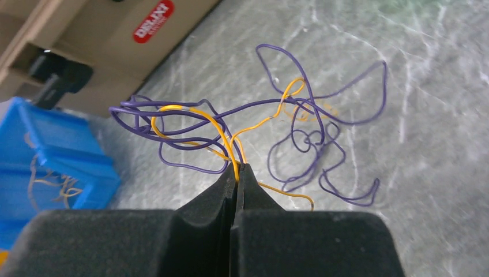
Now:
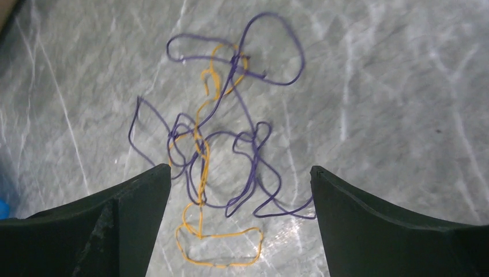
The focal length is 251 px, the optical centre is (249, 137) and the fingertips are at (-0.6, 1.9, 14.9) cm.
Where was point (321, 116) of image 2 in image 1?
[382, 123]
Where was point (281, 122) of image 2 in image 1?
[348, 126]
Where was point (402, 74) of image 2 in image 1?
[455, 91]
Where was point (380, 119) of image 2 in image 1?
[436, 126]
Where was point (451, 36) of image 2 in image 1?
out of view
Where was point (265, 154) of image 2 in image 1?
[330, 151]
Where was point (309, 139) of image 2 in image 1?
[371, 140]
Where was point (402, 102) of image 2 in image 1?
[456, 113]
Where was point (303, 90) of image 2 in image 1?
[368, 103]
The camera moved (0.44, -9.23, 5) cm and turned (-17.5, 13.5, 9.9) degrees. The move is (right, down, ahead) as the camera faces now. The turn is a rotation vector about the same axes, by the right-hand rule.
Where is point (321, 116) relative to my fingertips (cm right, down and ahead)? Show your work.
Same point in image 1: (382, 123)
Lens distortion: small
Without the rotation = (382, 123) rotated by (17.5, -13.5, -9.9) degrees = (310, 29)
Disparity in y = 29 − 116 = -87 px
Pixels from centre = 29 − 137 = -108 px
Depth = (focal length × move down − pixels from centre × move ahead) ÷ disparity = (251 × (-9.23) − (-108) × 5) ÷ (-87) = (-2316.73 − (-540)) ÷ (-87) = -1776.73 ÷ (-87) = 20.4 cm
Right of the camera = (x − centre x) × depth ÷ focal length = (321 − 249) × 20.4 ÷ 251 = 5.9 cm
Down from the camera = (y − centre y) × depth ÷ focal length = (116 − 137) × 20.4 ÷ 251 = -1.7 cm
From the fingertips = (right, down, depth) − fingertips = (5.9, -1.7, 20.4) − (-0.6, 1.9, 14.9) = (6.5, -3.6, 5.5) cm
Is that point where the fingertips would close? no
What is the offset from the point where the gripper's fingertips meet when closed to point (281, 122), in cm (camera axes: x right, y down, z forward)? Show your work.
Same point in image 1: (348, 126)
Lens distortion: small
Without the rotation = (348, 126) rotated by (17.5, -13.5, -9.9) degrees = (279, 36)
Disparity in y = 36 − 122 = -86 px
Pixels from centre = 36 − 137 = -101 px
Depth = (focal length × move down − pixels from centre × move ahead) ÷ disparity = (251 × (-9.23) − (-101) × 5) ÷ (-86) = (-2316.73 − (-505)) ÷ (-86) = -1811.73 ÷ (-86) = 21.1 cm
Right of the camera = (x − centre x) × depth ÷ focal length = (281 − 249) × 21.1 ÷ 251 = 2.7 cm
Down from the camera = (y − centre y) × depth ÷ focal length = (122 − 137) × 21.1 ÷ 251 = -1.3 cm
From the fingertips = (right, down, depth) − fingertips = (2.7, -1.3, 21.1) − (-0.6, 1.9, 14.9) = (3.3, -3.2, 6.2) cm
Is that point where the fingertips would close? no
